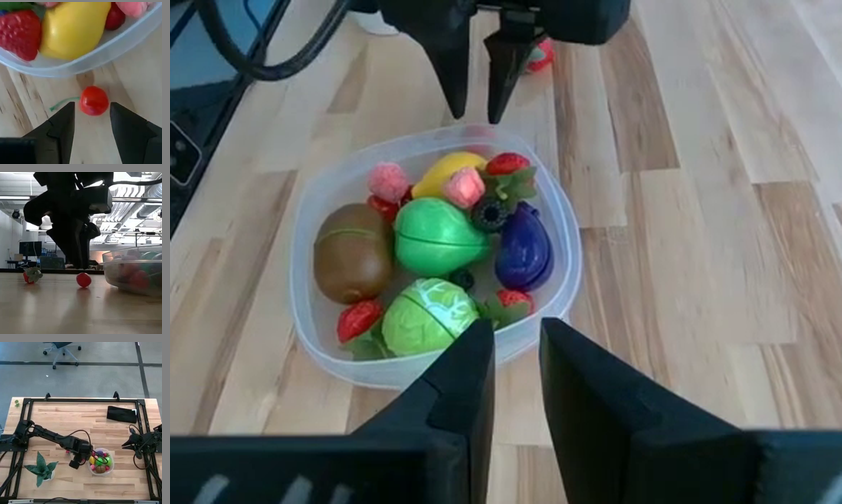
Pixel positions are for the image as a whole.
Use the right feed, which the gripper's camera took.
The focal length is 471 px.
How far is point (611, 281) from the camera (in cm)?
29.9
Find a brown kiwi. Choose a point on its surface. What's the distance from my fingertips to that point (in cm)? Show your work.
Where the fingertips would meet: pixel (524, 339), depth ≈ 10.9 cm
Brown kiwi: pixel (352, 251), depth ≈ 28.5 cm
Forward = object depth - fingertip depth = 28.5 - 10.9 = 17.6 cm
Right of the fingertips ≈ -8.8 cm
Down from the fingertips ≈ -2.3 cm
Total distance = √(forward² + right² + down²) = √(17.6² + (-8.8)² + (-2.3)²) = 19.8 cm
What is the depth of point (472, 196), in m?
0.28
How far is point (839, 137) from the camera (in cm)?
33.5
